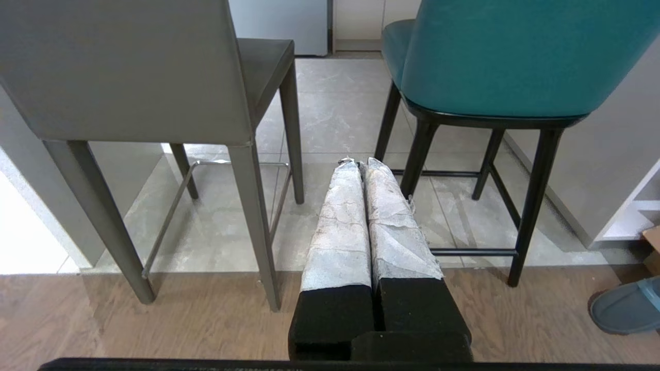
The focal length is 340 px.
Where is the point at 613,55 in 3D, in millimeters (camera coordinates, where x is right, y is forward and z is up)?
(435, 507, 208)

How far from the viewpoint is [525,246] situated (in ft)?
2.905

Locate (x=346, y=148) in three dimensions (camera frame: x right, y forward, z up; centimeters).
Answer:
(7.4, 150.3, 19.1)

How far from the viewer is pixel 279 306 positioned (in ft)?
3.028

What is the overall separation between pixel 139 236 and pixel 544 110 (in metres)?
1.176

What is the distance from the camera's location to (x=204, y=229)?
3.702 ft

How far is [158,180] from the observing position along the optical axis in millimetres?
1314

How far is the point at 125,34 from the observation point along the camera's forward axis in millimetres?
434

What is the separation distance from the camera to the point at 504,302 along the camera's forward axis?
94.3 cm

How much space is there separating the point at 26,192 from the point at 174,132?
553 millimetres

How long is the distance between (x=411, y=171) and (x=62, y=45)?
25.35 inches

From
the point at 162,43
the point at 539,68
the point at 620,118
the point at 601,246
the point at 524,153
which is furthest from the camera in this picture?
the point at 524,153

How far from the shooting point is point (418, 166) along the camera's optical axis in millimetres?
746

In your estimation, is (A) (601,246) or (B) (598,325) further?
(A) (601,246)

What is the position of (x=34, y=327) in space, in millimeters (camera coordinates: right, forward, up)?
(-777, 876, -359)

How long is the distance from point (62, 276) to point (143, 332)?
35.4 centimetres

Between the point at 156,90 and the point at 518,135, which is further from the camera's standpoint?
the point at 518,135

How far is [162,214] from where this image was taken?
1.183 m

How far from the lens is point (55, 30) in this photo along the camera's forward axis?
435 mm

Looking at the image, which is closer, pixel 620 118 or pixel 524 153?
pixel 620 118

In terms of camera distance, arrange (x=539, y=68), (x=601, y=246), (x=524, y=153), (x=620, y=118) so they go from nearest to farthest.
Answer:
1. (x=539, y=68)
2. (x=620, y=118)
3. (x=601, y=246)
4. (x=524, y=153)

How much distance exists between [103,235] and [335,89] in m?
1.487

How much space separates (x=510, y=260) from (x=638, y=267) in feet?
1.257
